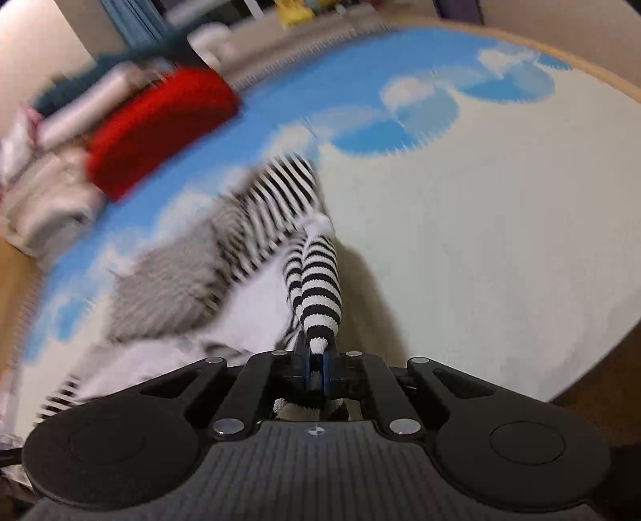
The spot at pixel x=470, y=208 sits 0.325 m from the camera.
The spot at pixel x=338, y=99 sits 0.658 m from the camera.
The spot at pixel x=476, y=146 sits 0.383 m from the camera.
